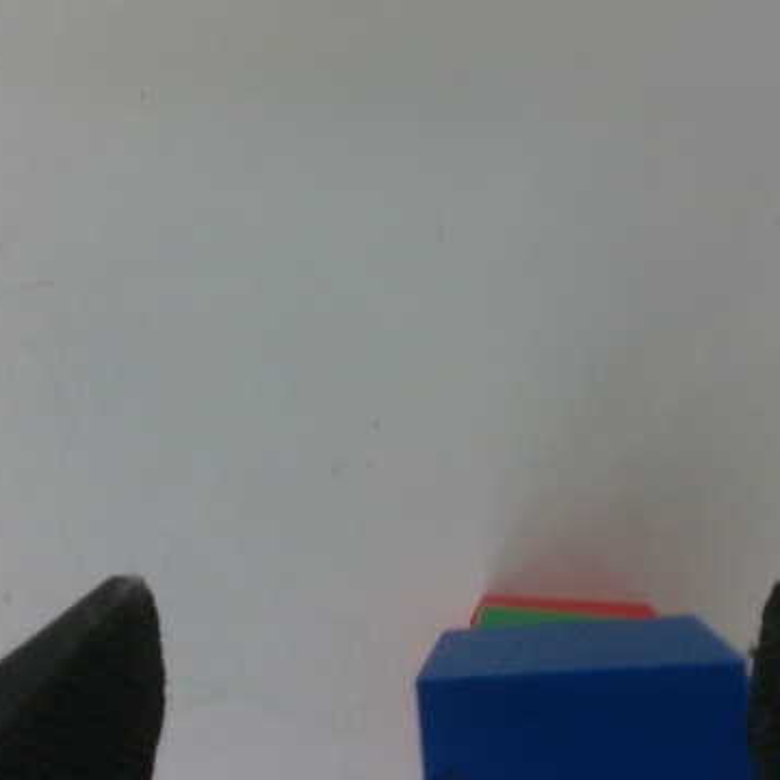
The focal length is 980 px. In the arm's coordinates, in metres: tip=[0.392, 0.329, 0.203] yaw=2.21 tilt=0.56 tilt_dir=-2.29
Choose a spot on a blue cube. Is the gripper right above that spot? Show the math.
Blue cube: at (579, 694)
Spot straight below the gripper: (497, 617)
Offset right in the picture ~ 0.017 m
Offset up in the picture ~ -0.009 m
Picture right, in the arm's axes = (cos(yaw), sin(yaw)) = (cos(2.21), sin(2.21)) = (-0.597, 0.803)
Picture up, in the arm's axes = (-sin(yaw), cos(yaw)) = (-0.803, -0.597)
Move = offset right * picture right + offset up * picture up = 0.017 * (-0.597, 0.803) + (-0.009) * (-0.803, -0.597) = (-0.003, 0.019) m
New position = tip + move = (0.392, 0.329) + (-0.003, 0.019) = (0.389, 0.348) m
Distance to move = sqrt((-0.003)**2 + 0.019**2) = 0.019 m
Lined up (within 0.02 m)? 0.019 < 0.02, so yes
